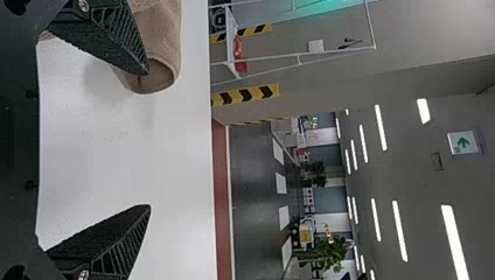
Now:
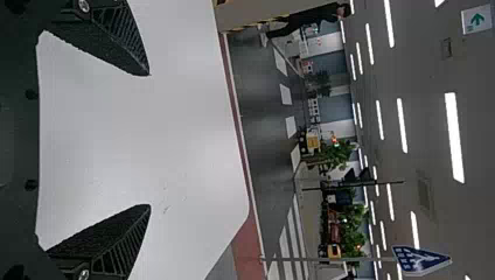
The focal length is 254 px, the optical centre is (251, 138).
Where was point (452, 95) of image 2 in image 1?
[449, 208]
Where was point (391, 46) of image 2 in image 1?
[384, 149]
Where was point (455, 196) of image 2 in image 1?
out of view
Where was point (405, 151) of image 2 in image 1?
[405, 259]
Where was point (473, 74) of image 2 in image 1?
[467, 190]
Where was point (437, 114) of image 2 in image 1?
[435, 225]
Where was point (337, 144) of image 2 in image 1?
[332, 240]
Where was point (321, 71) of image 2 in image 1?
[317, 162]
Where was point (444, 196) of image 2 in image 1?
out of view
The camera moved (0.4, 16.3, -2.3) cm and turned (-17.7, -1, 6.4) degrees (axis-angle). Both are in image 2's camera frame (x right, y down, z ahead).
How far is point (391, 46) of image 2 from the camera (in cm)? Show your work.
Match in image 1: (384, 149)
Lens distortion: small
Without the rotation = (384, 149) rotated by (17.7, 1, -6.4) degrees = (392, 52)
Disparity in y = 52 − 46 = 6 px, too small to triangulate
Depth by eye ≈ 574.1 cm
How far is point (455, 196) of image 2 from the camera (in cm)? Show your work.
Match in image 1: out of view, so can't triangulate
Depth by eye ≈ 375.3 cm
